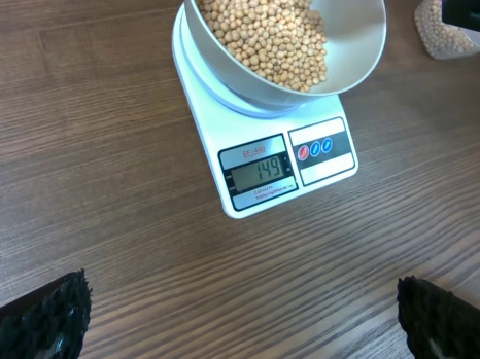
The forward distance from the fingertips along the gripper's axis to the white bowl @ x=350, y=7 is 0.264 metres.
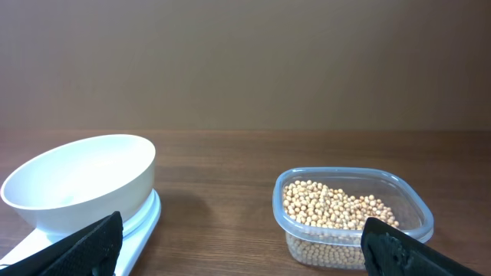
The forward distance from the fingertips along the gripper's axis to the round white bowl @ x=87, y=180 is 0.235 metres.
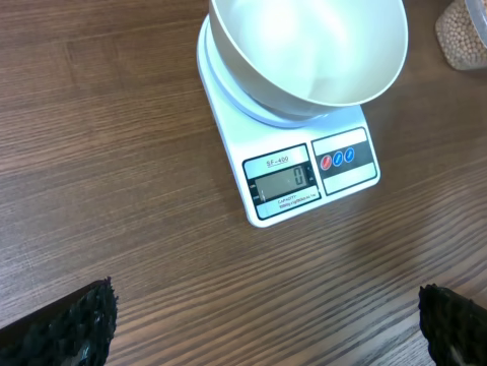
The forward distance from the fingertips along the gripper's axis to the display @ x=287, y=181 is 0.203 metres.
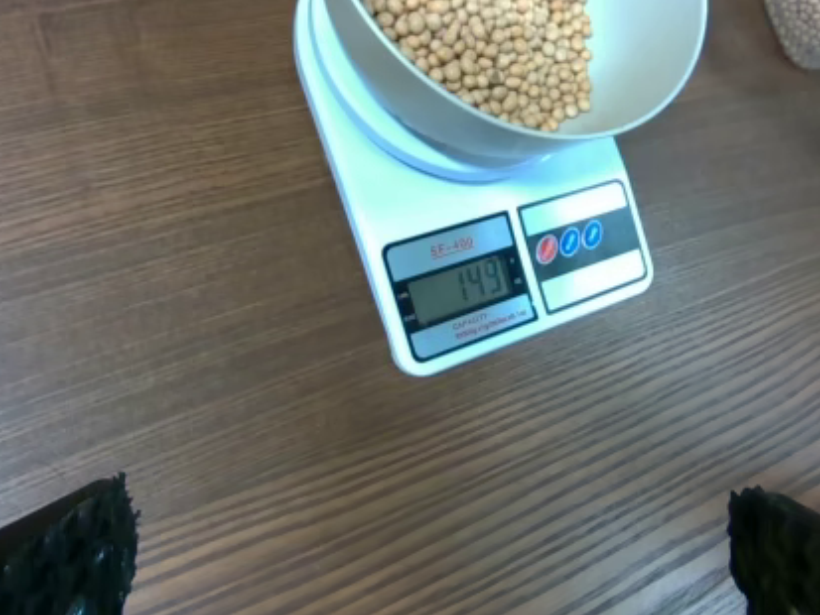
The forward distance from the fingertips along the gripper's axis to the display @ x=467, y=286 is 0.202 metres.
